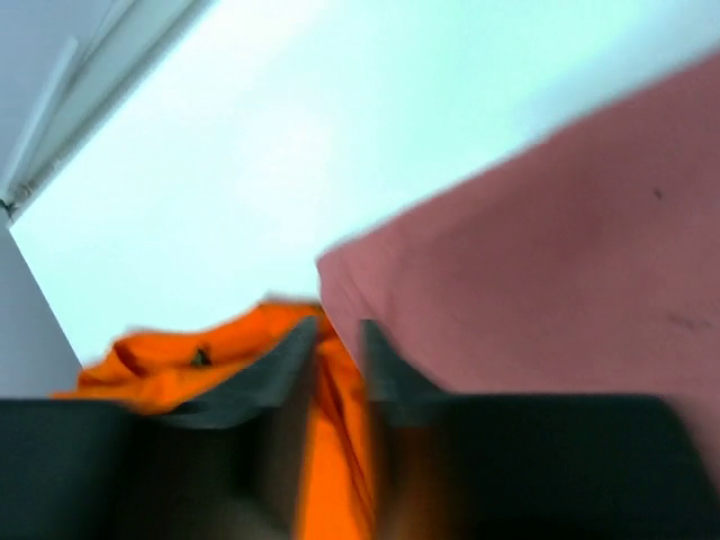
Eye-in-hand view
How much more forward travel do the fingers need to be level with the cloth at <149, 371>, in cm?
Approx. 6.4 cm.
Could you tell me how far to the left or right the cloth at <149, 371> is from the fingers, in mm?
143 mm left, more or less.
